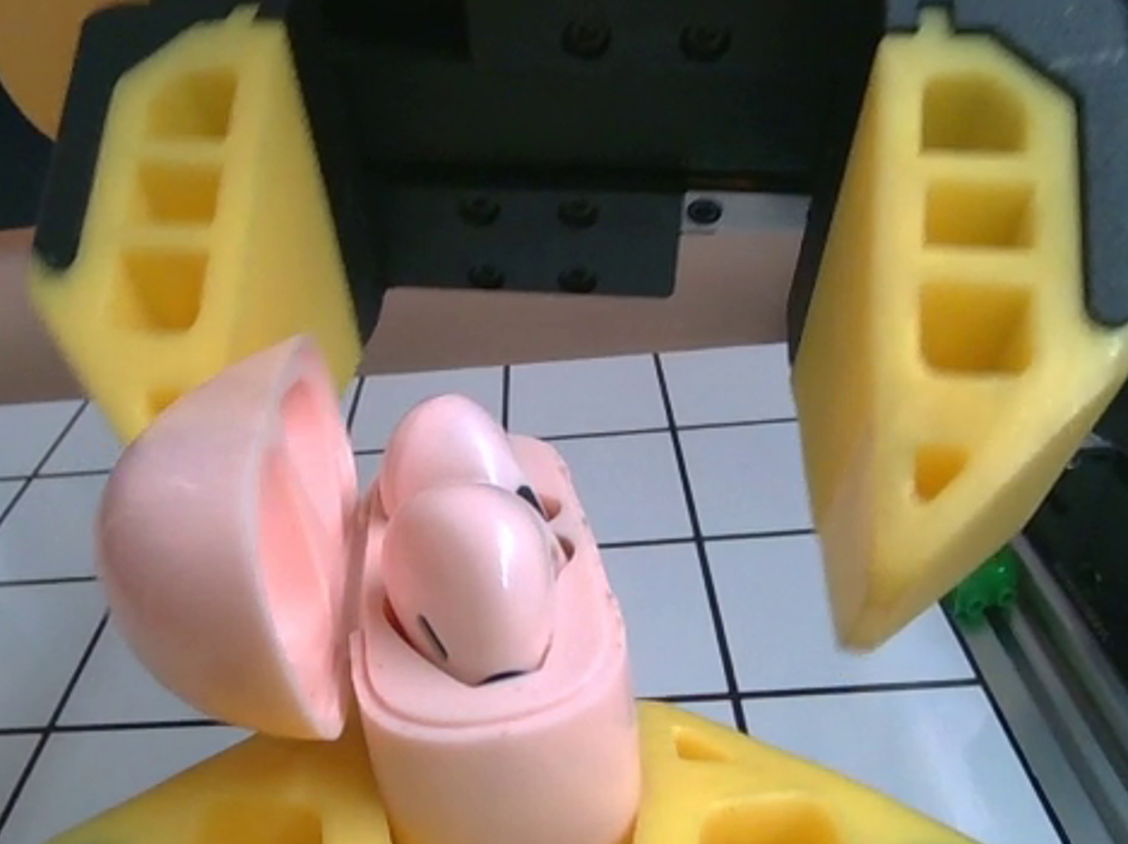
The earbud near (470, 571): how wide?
1.2 cm
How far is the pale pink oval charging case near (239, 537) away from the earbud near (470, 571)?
1.6 cm
